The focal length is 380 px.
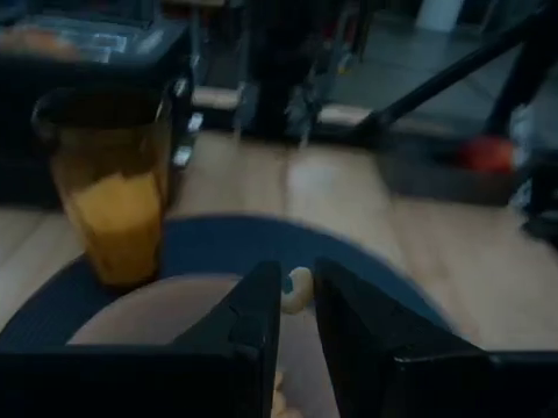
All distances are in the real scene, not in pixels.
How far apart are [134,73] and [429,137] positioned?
0.473 m

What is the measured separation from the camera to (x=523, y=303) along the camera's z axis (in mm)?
398

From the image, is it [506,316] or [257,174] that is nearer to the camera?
[506,316]

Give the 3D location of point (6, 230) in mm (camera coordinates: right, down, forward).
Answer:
(-284, 22, 381)

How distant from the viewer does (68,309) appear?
0.309m

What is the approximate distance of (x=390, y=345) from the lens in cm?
6.0

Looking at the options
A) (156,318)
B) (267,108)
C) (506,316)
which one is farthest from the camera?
(267,108)

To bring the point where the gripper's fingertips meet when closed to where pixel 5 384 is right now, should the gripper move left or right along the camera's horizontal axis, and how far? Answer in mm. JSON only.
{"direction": "left", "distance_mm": 32}

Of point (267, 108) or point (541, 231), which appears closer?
point (541, 231)

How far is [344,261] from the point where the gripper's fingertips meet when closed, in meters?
0.309

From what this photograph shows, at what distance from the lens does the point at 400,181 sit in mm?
535

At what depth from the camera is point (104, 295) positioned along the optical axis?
32.7cm

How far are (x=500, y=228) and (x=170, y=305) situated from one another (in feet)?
1.469

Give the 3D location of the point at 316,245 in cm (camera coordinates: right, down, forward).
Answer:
(4.2, 4.1, 42.5)

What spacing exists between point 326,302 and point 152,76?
32.7cm

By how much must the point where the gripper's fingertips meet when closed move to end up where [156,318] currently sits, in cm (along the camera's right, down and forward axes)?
(-9.9, 6.2, 16.8)

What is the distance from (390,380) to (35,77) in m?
0.377

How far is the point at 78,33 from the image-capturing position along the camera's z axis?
0.421 m

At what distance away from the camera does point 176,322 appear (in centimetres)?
29.5

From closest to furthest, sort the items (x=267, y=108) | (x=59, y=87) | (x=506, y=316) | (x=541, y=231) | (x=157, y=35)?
(x=59, y=87) < (x=506, y=316) < (x=157, y=35) < (x=541, y=231) < (x=267, y=108)

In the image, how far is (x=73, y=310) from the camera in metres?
0.309

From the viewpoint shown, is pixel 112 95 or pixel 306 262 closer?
pixel 112 95

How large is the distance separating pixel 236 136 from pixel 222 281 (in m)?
0.356

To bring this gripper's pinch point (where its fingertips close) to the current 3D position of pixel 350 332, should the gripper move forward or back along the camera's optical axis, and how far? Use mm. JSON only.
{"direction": "back", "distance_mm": 33}

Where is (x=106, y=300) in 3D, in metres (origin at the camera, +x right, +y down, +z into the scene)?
(-0.151, 0.080, 0.323)

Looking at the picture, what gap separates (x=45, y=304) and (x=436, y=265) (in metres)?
0.394

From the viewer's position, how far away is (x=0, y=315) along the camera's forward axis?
0.296m
